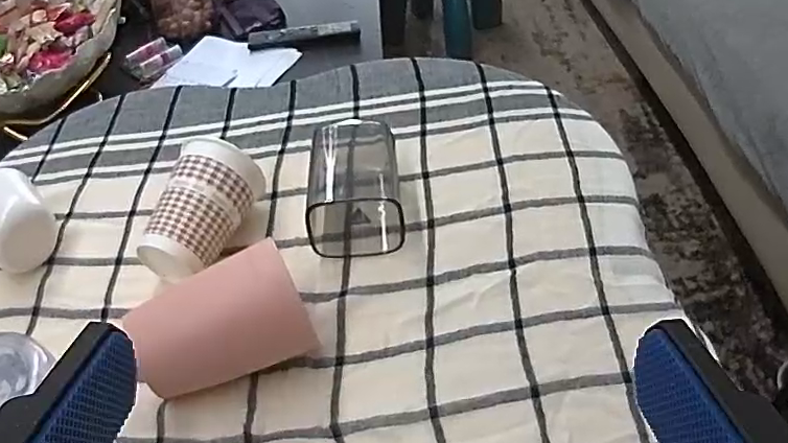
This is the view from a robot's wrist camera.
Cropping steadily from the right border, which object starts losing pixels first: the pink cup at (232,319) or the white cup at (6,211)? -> The pink cup
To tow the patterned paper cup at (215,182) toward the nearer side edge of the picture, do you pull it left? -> Yes
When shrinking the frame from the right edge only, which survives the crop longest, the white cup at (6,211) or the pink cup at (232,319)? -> The white cup
